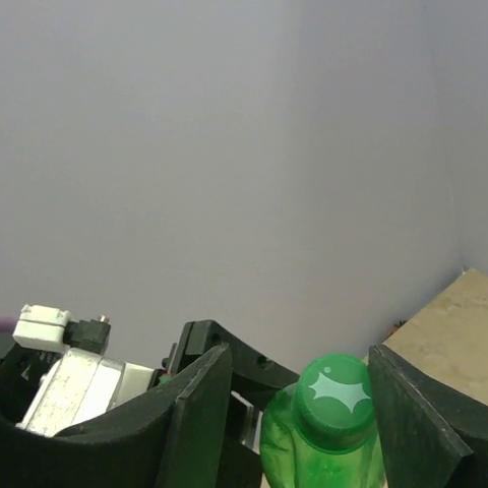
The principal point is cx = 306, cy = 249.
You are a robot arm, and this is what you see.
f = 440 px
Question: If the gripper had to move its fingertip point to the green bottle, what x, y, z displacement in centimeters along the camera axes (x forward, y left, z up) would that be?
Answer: (0.3, -0.7, -3.3)

